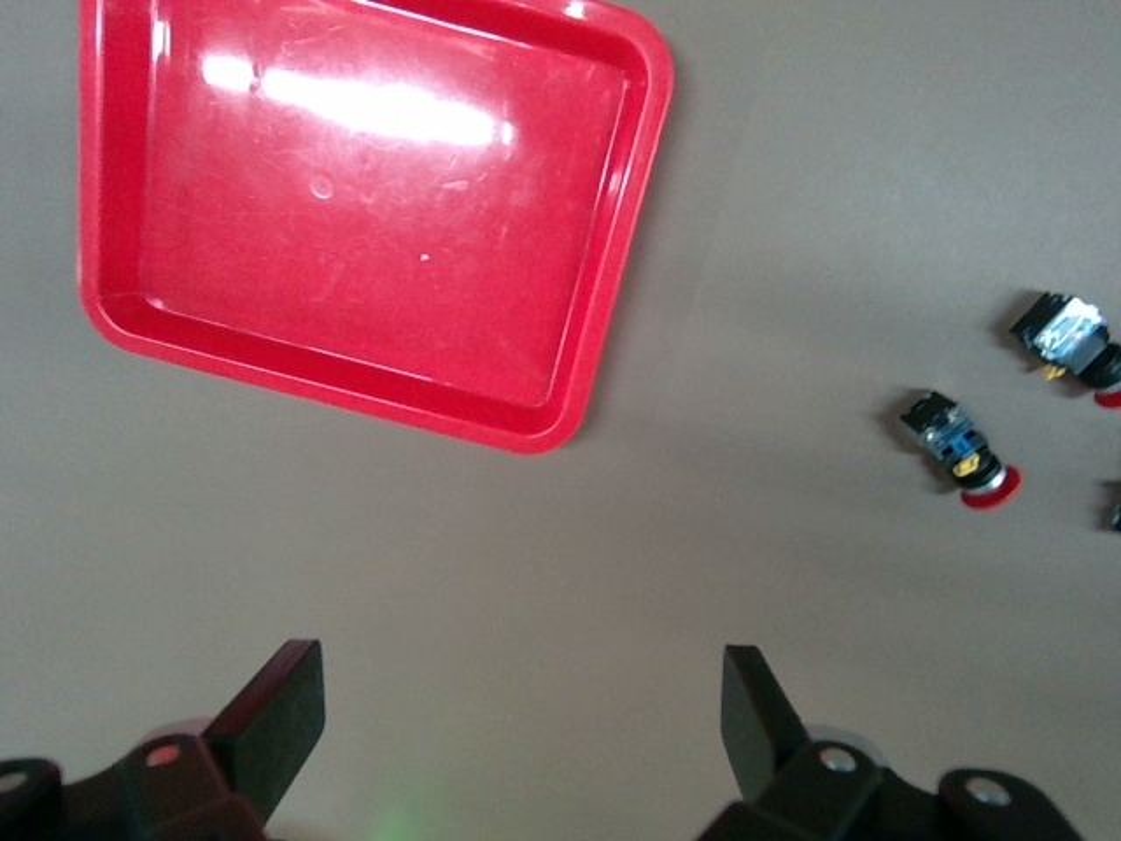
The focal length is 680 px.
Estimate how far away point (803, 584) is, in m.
0.504
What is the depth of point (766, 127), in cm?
40.3
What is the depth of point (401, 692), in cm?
55.6
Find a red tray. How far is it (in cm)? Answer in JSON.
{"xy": [359, 205], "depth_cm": 42.9}
